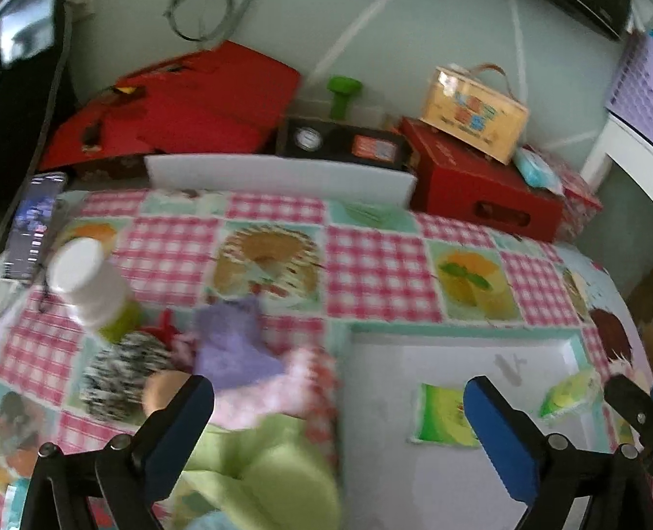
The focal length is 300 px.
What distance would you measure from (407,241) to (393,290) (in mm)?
82

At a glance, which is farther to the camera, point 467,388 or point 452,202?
point 452,202

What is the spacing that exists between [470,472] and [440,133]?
599 mm

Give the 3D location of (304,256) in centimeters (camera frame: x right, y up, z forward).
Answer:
(-2.4, 0.9, 32.1)

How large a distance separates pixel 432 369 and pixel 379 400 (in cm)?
6.1

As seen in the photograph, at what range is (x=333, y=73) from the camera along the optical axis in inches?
22.03

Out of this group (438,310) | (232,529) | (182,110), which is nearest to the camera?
(232,529)

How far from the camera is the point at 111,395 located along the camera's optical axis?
161mm

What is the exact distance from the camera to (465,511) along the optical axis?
15.9 cm

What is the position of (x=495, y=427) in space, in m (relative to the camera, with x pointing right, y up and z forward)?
(0.054, -0.051, 0.074)

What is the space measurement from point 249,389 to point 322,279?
14.5cm

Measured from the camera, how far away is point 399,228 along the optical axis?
371 millimetres

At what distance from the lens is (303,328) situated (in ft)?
0.868

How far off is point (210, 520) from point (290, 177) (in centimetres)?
40.1

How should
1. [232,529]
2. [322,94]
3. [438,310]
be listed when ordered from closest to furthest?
[232,529] → [438,310] → [322,94]

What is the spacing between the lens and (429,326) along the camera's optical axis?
24.8cm

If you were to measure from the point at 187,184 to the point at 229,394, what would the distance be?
345 millimetres

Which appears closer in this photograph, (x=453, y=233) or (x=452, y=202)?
(x=453, y=233)

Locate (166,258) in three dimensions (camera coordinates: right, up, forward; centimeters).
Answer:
(-17.6, 1.0, 29.6)

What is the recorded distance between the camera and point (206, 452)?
0.149 m

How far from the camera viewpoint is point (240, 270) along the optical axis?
299mm

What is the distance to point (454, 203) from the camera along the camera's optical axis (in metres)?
0.470

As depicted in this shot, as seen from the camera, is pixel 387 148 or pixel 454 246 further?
pixel 387 148
